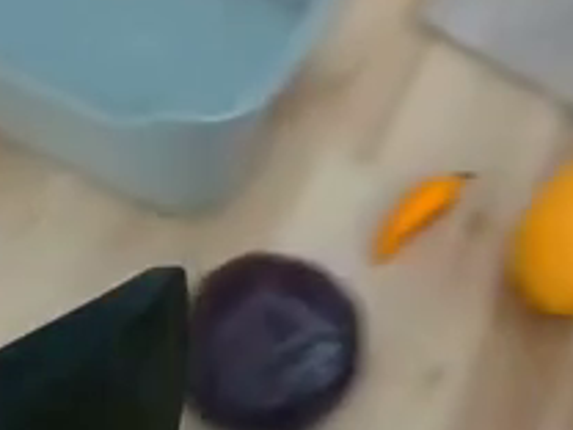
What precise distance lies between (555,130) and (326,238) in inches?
5.24

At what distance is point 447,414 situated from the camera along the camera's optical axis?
1.136 ft

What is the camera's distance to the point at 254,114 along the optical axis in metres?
0.317

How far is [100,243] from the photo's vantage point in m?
0.356

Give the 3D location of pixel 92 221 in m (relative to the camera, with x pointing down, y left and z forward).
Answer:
(0.002, 0.075, 0.361)

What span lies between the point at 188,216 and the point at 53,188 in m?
0.054

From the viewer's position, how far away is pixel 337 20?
0.431 m

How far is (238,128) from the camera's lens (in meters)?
0.313

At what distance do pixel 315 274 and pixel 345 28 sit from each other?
162 millimetres

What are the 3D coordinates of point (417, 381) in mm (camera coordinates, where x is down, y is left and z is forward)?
(65, -52, 351)

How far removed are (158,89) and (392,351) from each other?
0.496 ft

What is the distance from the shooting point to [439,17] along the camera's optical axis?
0.442 meters

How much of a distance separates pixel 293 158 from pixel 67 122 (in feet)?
0.331

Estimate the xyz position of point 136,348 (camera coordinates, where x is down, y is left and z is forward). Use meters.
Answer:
(0.013, 0.014, 0.091)

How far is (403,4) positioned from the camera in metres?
0.445

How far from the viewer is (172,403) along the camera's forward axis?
103 mm

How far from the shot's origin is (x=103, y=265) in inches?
13.88
